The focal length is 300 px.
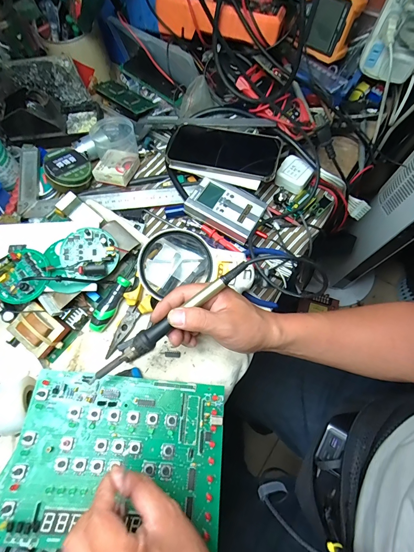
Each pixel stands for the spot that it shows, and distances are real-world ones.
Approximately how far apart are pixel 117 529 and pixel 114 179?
1.384ft

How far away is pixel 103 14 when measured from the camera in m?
0.472

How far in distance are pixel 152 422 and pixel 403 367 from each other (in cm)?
29.2

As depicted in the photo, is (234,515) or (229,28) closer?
(229,28)

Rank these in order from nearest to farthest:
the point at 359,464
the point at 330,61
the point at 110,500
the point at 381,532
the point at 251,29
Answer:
1. the point at 110,500
2. the point at 381,532
3. the point at 359,464
4. the point at 251,29
5. the point at 330,61

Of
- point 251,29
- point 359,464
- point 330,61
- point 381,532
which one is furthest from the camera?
point 330,61

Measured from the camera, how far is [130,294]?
0.402 m

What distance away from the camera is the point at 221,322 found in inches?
12.16

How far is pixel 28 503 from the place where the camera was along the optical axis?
0.976 feet

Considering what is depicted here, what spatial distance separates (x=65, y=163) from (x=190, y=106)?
0.690 ft

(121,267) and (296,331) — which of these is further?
(121,267)

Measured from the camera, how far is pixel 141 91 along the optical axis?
1.697ft

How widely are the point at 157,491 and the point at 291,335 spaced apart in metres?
0.199

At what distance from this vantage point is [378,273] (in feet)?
3.475

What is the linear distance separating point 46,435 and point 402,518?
1.180 feet

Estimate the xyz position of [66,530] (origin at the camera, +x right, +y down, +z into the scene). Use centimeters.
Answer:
(-13.4, 24.2, 28.8)

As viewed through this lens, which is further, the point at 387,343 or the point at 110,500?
the point at 387,343

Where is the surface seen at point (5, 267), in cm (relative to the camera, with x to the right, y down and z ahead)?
(-24.8, -1.0, 37.2)

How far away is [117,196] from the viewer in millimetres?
464

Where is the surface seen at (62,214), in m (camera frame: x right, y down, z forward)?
(-0.206, -0.087, 0.432)

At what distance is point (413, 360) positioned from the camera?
0.339 m

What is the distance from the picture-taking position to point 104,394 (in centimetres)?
35.0

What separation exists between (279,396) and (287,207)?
0.322m
